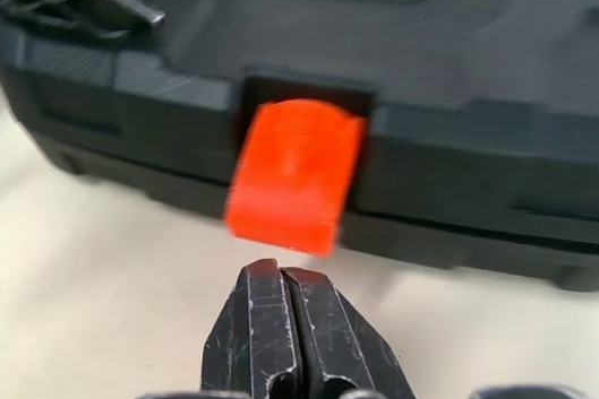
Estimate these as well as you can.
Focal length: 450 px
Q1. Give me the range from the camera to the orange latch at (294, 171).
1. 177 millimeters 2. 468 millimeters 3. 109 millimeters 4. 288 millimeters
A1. 3.

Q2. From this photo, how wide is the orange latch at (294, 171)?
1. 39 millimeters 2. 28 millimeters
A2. 2.

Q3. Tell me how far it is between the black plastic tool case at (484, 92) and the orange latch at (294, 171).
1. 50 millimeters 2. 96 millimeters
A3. 1.

